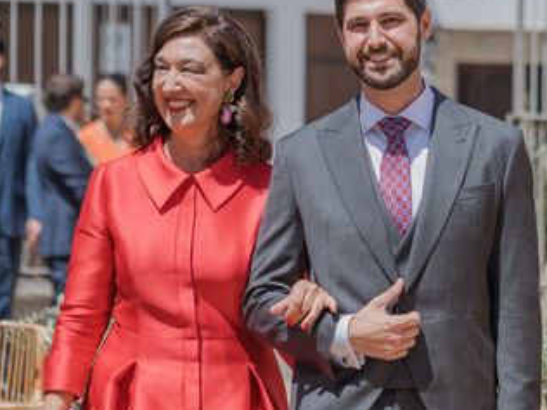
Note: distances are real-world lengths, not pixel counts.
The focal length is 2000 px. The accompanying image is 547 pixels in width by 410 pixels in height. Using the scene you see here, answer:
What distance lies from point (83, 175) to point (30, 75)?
20.8ft

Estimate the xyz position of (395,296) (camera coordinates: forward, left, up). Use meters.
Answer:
(4.22, -0.26, -0.19)

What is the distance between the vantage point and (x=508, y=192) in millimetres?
4347

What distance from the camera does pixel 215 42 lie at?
15.6ft

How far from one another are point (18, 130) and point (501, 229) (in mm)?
6449

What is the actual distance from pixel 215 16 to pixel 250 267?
0.61 meters

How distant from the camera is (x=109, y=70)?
12.5 m

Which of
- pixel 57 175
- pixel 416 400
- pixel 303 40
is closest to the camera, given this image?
pixel 416 400

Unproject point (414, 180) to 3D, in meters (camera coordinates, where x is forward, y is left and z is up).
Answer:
(4.39, -0.31, 0.05)

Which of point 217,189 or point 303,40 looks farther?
point 303,40

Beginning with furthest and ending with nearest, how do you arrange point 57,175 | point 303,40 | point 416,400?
point 303,40 > point 57,175 > point 416,400

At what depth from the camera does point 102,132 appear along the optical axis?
452 inches

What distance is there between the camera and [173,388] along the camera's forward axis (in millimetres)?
4656

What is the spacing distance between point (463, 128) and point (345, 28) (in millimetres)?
340

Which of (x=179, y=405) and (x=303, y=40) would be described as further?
(x=303, y=40)

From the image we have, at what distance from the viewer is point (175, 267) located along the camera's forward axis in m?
4.66

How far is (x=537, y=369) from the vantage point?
14.1ft

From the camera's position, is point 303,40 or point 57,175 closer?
point 57,175

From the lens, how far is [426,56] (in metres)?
16.4

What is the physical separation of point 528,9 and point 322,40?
2115 mm

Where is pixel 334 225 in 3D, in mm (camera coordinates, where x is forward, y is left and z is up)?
(4335, -133, -45)

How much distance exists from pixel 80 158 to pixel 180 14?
5.88 metres

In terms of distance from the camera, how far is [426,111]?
4460 mm
